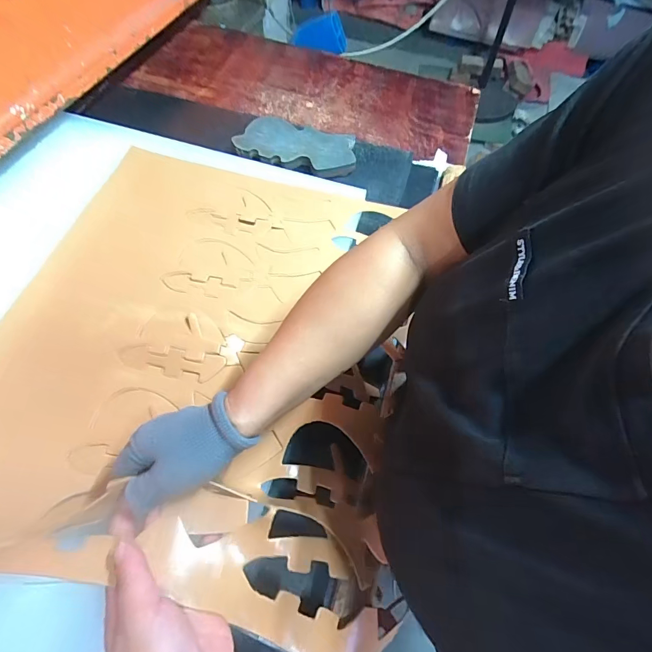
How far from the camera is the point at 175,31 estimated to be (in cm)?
80.1

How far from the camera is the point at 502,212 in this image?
238 mm

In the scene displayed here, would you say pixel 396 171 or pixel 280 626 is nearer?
pixel 280 626

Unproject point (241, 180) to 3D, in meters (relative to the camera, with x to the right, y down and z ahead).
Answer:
(-0.121, -0.211, 0.552)

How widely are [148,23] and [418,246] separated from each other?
26.05 inches

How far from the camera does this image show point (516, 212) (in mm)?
229

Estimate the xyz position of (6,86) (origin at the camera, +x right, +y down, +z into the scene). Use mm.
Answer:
(-401, -300, 480)

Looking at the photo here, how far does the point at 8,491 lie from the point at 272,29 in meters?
1.596

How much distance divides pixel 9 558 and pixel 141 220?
38.3 centimetres

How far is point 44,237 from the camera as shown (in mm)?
670

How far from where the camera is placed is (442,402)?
8.87 inches

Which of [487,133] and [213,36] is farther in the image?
[487,133]

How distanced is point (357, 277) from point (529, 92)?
2.452 meters

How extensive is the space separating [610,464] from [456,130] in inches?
28.38

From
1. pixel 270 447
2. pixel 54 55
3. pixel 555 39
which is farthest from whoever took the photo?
pixel 555 39

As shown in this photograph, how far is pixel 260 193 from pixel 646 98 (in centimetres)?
44.6

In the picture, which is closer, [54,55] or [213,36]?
[54,55]

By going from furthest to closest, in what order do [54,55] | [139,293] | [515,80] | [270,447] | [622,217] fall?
[515,80], [54,55], [139,293], [270,447], [622,217]

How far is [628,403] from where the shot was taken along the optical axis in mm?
154

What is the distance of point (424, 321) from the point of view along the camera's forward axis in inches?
10.89

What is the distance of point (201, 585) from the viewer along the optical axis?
28.0 centimetres

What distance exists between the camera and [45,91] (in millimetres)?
517

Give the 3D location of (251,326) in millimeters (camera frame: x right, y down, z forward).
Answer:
(-86, 0, 437)
